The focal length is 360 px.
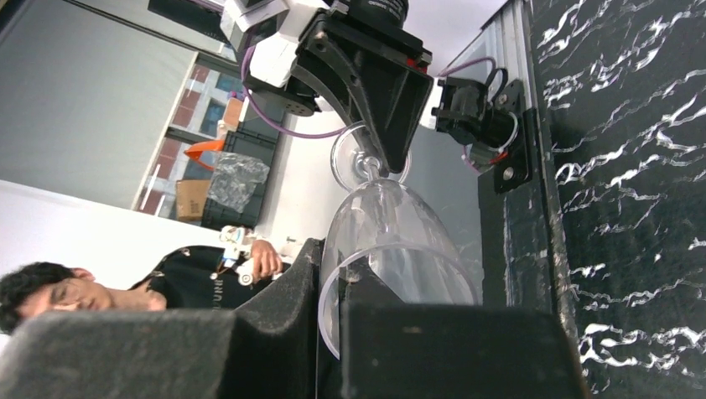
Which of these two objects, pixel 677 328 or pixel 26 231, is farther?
pixel 26 231

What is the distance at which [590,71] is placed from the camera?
0.487 meters

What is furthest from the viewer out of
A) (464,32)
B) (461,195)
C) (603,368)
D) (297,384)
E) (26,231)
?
(26,231)

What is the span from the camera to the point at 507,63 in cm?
66.2

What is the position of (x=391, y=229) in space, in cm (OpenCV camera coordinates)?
(1.3, 1.0, 11.9)

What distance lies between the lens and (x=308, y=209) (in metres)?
2.386

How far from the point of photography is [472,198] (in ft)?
2.131

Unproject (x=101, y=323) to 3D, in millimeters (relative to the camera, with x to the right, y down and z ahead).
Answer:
(-23, 11, 32)

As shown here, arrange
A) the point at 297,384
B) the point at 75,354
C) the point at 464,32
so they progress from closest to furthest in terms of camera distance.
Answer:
the point at 75,354 < the point at 297,384 < the point at 464,32

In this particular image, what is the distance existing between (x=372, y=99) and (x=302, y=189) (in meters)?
2.195

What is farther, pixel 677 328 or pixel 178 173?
pixel 178 173

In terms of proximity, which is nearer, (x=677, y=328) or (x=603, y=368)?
(x=677, y=328)

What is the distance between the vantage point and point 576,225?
445 millimetres

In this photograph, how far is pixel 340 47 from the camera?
25.9cm

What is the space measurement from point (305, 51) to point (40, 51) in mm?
3148

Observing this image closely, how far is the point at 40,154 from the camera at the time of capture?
2.221 meters

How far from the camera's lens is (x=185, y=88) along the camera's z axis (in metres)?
2.778

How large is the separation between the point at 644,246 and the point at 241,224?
6.995 ft

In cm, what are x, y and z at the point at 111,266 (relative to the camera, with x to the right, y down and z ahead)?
(-130.9, 36.2, 195.3)

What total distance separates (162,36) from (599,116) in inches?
127.44

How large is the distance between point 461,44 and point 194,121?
238.8cm

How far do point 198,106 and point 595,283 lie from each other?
289.1 cm

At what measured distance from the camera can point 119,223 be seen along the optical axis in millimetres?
2054
